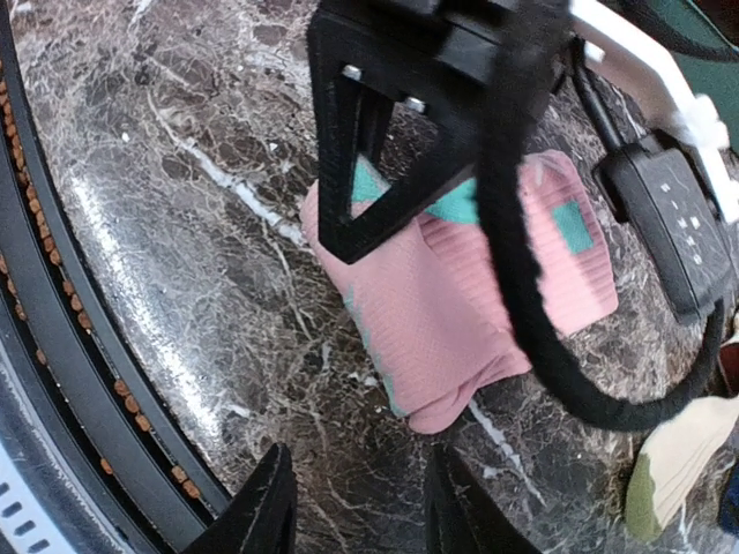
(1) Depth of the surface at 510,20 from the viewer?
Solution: Approx. 0.059 metres
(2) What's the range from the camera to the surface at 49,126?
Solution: Approx. 0.145 metres
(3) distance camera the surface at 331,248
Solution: Approx. 0.138 metres
